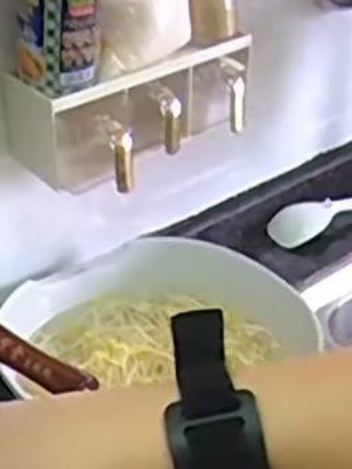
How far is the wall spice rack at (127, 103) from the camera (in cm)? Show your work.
Opposite edges: (8, 142), (244, 102)
Physical size ≈ 23.2 cm
Apparent size = √((244 − 8)² + (142 − 102)²) = 239 px
Focal length ≈ 870 px
Distance from the camera = focal length × physical size / apparent size = 870 × 23.2 / 239 = 84.5 cm
